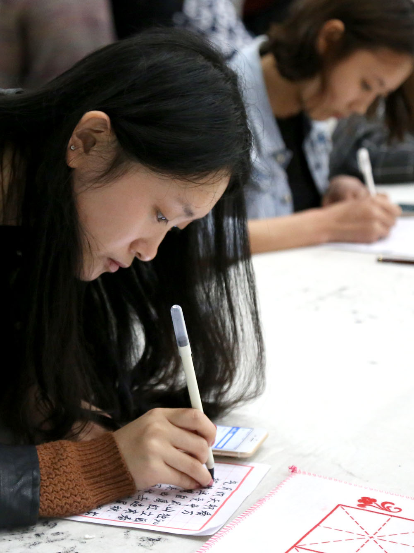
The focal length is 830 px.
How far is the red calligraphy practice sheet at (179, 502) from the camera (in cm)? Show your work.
Edge pixels: (68, 518), (269, 467)
True size across the view ≈ 21.9 cm
Size in pixels = √((269 − 68)² + (518 − 467)²) = 207 px
Distance = focal length × true size / size in pixels = 830 × 21.9 / 207 = 87.8 cm
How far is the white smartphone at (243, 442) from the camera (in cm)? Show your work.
Edge pixels: (215, 437), (263, 441)
True size across the view ≈ 5.8 cm
Size in pixels = √((263 − 215)² + (441 − 437)²) = 48 px
Distance = focal length × true size / size in pixels = 830 × 5.8 / 48 = 100.3 cm
